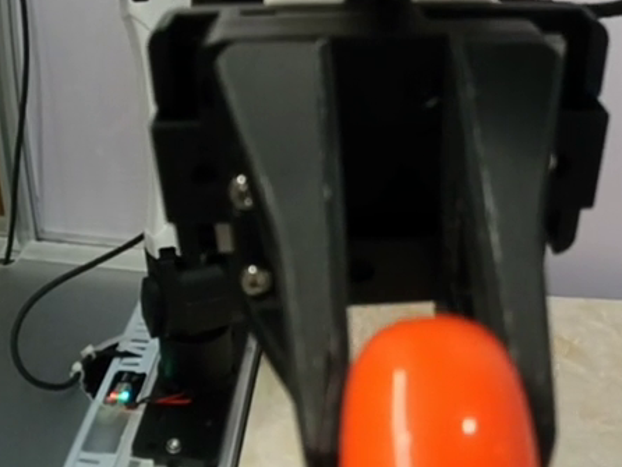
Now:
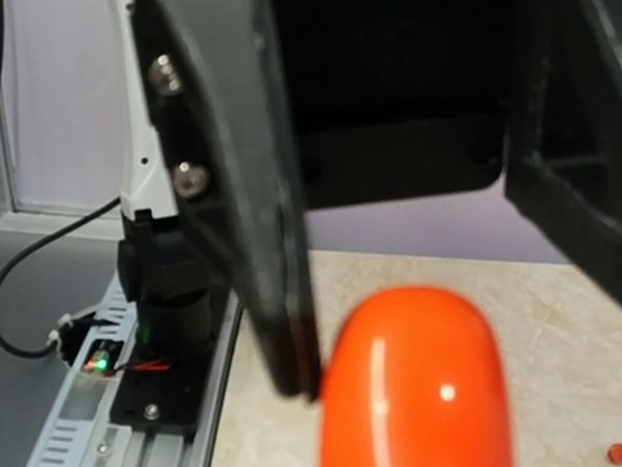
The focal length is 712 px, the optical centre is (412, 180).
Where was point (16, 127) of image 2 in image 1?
[40, 157]
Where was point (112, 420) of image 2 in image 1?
[134, 453]
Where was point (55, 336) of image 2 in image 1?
[78, 368]
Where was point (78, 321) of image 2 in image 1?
[101, 352]
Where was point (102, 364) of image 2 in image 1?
[124, 396]
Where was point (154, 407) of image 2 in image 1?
[175, 441]
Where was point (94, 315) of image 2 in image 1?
[116, 347]
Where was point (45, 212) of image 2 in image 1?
[68, 241]
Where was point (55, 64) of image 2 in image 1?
[79, 96]
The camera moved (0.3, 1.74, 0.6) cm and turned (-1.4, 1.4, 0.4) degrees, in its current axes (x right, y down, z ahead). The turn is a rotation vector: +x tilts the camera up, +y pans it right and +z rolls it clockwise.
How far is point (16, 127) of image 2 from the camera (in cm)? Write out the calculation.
In image 1: (40, 157)
Lens distortion: too large to triangulate
Depth ≈ 72.8 cm
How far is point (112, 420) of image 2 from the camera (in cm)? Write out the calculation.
In image 1: (134, 453)
Lens distortion: too large to triangulate
Depth ≈ 50.6 cm
